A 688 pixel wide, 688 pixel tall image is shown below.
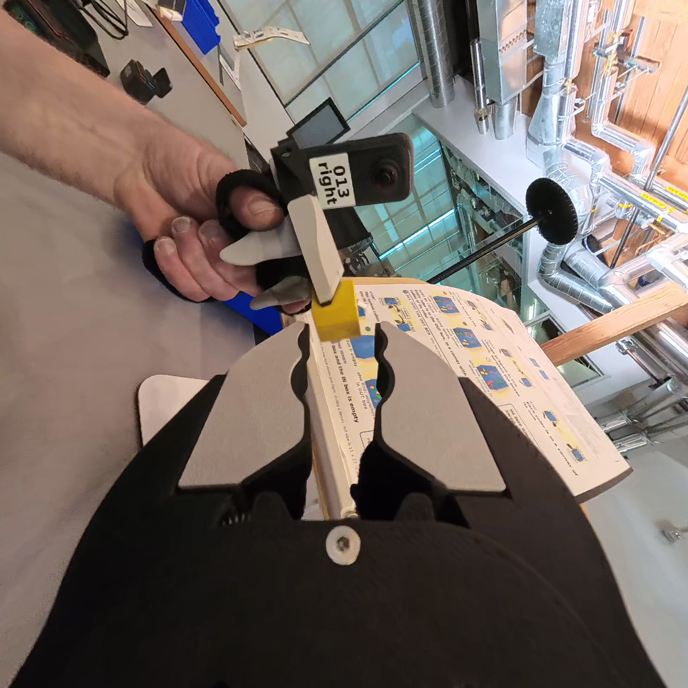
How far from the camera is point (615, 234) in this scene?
3.228m

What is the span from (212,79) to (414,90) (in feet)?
14.598

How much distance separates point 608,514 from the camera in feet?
10.492

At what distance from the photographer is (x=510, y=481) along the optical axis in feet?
0.209

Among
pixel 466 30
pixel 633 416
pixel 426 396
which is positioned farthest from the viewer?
pixel 466 30

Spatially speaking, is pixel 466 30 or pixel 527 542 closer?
pixel 527 542

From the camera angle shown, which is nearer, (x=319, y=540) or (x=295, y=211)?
(x=319, y=540)

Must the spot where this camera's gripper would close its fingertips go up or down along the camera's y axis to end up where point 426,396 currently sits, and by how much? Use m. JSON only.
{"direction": "down", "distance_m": 0.024}

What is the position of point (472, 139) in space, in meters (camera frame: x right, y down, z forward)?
(1.658, -2.638, 3.725)

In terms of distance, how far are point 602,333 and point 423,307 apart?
103.90 inches

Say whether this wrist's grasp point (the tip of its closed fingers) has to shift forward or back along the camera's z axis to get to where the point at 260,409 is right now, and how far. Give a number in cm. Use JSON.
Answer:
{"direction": "back", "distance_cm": 6.3}

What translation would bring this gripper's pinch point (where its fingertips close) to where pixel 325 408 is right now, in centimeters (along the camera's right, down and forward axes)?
(-1.4, 6.0, 8.7)

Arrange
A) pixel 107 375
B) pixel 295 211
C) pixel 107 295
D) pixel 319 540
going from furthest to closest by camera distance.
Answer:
pixel 107 295
pixel 107 375
pixel 295 211
pixel 319 540

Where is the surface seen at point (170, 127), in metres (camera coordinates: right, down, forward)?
(-0.112, -0.139, 0.185)

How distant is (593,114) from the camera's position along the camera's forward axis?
2.474 meters

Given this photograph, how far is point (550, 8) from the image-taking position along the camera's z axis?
2073mm

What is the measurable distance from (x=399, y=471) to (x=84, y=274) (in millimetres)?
389

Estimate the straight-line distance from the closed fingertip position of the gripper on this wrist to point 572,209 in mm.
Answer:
1895

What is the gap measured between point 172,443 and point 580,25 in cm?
340.4

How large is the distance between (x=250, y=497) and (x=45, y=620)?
0.236 m

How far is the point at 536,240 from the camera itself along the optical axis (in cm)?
326.7

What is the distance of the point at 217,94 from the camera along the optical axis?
4.652ft

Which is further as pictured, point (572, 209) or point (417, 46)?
point (417, 46)

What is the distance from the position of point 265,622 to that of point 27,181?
46.7cm

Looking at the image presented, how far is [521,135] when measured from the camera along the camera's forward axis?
3.354m

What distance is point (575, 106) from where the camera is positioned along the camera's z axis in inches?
98.53

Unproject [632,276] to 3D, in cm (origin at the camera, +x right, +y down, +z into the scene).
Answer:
(250.8, -58.4, 250.8)
